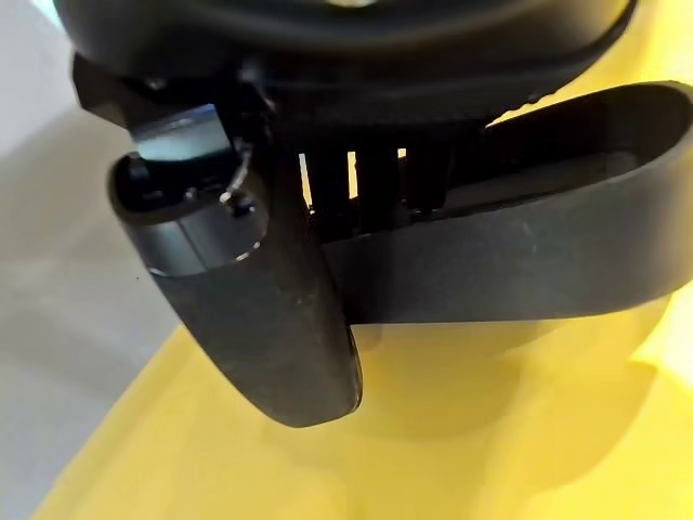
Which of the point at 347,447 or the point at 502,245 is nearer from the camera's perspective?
the point at 502,245

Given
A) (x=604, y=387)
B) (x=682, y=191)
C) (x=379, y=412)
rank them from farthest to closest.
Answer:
(x=379, y=412), (x=604, y=387), (x=682, y=191)

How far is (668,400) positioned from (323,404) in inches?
3.46

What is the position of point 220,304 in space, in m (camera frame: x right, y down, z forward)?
(-0.024, 0.007, 0.063)

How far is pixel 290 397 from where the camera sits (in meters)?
0.081

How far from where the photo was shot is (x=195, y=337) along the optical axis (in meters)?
0.068

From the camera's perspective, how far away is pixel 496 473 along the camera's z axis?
9.4 centimetres

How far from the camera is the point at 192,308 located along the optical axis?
2.48 inches

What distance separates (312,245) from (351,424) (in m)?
0.088

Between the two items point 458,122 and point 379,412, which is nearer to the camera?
point 458,122

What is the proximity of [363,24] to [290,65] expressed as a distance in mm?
12

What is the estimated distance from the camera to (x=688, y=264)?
71 mm

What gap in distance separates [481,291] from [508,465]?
54mm

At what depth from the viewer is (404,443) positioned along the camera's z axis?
4.47 inches

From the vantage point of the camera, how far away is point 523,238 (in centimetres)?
7.1

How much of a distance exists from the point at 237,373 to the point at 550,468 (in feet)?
0.281

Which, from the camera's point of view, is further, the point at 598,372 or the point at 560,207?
the point at 598,372

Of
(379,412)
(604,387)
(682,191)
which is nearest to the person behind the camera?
(682,191)

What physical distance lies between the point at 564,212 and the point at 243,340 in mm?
71

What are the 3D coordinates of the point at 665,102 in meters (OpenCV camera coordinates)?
(0.090, -0.047, 0.090)

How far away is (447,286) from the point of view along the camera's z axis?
3.24 inches

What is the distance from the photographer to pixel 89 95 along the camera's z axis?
0.052 m

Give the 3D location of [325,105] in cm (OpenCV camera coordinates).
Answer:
(-0.4, -2.8, 5.6)
